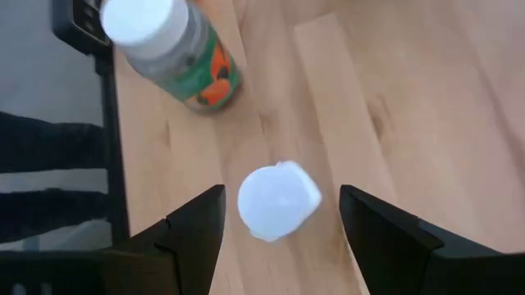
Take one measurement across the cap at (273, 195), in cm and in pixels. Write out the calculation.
Real size ≈ 3.9 cm
Edges: (256, 169), (296, 228)
Size in pixels = √((296 − 256)² + (228 − 169)²) = 71 px
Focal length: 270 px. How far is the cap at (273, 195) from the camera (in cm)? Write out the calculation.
Depth = focal length × real size / size in pixels = 270 × 3.9 / 71 = 14.8 cm
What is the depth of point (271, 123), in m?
0.245
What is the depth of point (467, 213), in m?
0.196
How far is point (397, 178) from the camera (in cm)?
21.2
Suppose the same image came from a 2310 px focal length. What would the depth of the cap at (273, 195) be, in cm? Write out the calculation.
Depth = focal length × real size / size in pixels = 2310 × 3.9 / 71 = 126.9 cm
